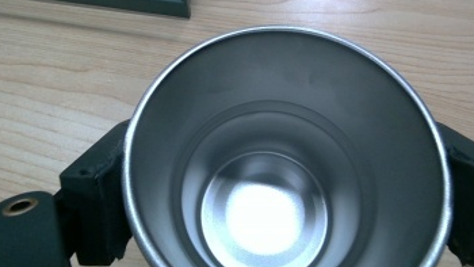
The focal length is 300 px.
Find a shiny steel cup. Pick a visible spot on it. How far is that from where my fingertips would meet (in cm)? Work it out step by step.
Where the fingertips would meet: pixel (274, 128), depth ~ 11.2 cm
Shiny steel cup: pixel (286, 180), depth ~ 12.2 cm
Ahead = object depth - fingertip depth = 12.2 - 11.2 = 1.0 cm
Right of the fingertips ~ 0.6 cm
Down from the fingertips ~ 2.2 cm
Total distance = sqrt(ahead**2 + right**2 + down**2) = sqrt(1.0**2 + 0.6**2 + 2.2**2) = 2.5 cm
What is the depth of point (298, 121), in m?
0.104
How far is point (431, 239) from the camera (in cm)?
6.3
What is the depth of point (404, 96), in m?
0.078
